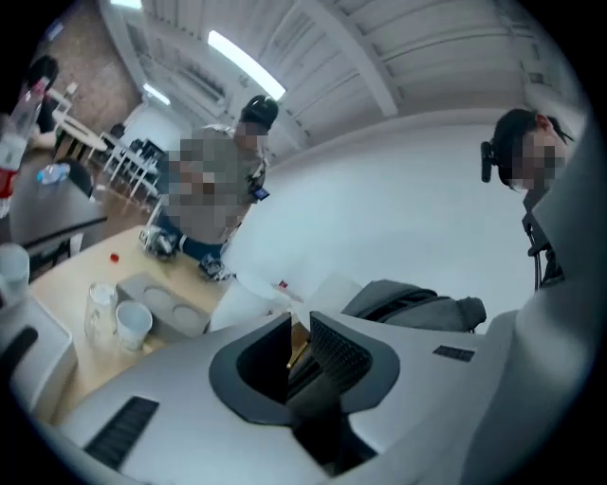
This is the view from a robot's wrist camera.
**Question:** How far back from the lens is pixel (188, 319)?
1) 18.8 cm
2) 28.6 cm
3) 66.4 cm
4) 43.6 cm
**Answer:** 2

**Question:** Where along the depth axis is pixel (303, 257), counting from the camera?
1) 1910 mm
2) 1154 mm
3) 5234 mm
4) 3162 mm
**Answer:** 2

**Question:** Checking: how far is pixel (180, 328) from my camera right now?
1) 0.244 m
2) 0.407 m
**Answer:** 1

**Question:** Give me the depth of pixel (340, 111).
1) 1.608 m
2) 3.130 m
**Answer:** 1

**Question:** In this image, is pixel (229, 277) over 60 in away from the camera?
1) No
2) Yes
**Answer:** 1

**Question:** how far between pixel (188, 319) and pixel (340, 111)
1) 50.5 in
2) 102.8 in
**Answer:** 2

